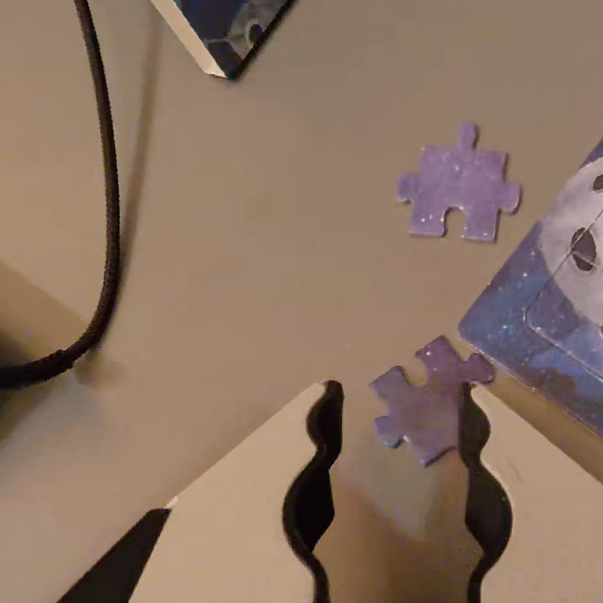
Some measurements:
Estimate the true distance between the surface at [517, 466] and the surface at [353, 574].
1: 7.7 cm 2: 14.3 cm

1: 7.7 cm

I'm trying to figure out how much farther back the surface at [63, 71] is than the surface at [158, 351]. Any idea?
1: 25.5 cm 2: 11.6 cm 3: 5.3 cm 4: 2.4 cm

3: 5.3 cm

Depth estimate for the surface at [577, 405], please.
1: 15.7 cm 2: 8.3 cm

1: 15.7 cm

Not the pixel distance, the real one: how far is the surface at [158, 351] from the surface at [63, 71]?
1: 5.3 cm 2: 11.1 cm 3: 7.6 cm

2: 11.1 cm

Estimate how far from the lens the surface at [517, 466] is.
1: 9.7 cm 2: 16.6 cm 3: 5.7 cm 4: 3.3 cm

1: 9.7 cm

